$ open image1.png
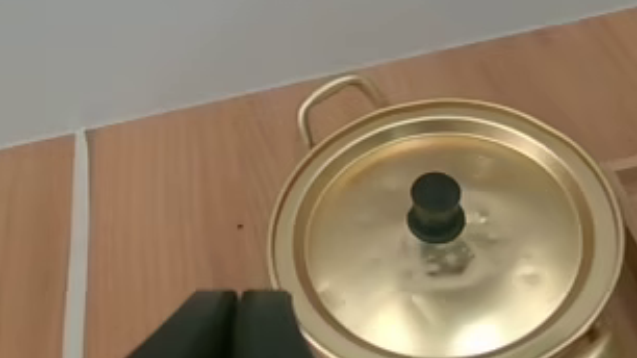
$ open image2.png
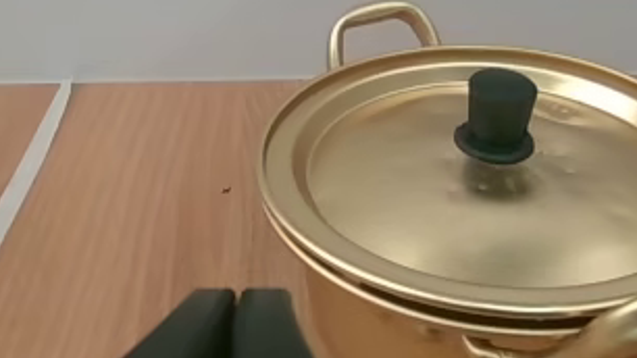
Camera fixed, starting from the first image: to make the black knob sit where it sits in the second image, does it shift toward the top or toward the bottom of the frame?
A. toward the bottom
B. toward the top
B.

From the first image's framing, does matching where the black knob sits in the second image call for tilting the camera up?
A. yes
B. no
B.

